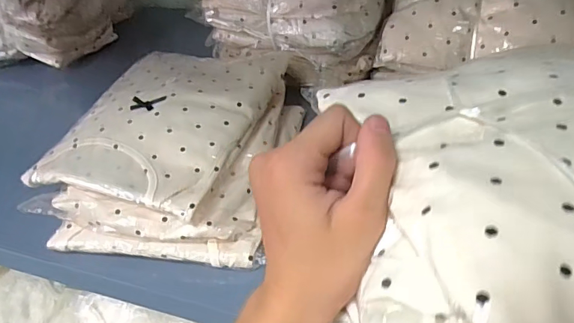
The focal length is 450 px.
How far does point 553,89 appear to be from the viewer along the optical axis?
0.254 m

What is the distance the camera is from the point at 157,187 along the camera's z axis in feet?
1.367

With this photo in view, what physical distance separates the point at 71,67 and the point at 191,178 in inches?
18.62

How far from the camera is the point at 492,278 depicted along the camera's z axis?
6.62 inches

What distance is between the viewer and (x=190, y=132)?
460 millimetres

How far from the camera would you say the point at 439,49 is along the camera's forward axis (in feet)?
1.747

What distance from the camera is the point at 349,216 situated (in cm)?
22.4

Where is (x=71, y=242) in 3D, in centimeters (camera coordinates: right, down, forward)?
(-21.1, 7.9, 44.2)

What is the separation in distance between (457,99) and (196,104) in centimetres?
30.0

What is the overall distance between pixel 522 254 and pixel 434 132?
0.091m

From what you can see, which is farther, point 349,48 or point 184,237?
point 349,48

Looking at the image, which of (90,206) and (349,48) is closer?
(90,206)

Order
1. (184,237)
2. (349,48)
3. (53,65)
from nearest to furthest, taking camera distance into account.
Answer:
(184,237) < (349,48) < (53,65)

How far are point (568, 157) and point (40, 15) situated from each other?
0.761 meters

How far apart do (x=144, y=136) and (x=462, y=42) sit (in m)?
0.373

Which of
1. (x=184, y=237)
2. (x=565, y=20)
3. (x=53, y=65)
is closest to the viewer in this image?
(x=184, y=237)

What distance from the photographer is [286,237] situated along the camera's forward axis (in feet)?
0.773

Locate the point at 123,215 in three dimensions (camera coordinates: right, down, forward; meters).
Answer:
(-0.152, 0.050, 0.420)

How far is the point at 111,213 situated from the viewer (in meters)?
0.421

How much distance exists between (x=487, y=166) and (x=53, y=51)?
28.46 inches

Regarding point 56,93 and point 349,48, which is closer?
point 349,48

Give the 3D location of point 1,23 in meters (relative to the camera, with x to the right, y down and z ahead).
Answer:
(-0.455, -0.220, 0.720)

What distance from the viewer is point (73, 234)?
446 millimetres
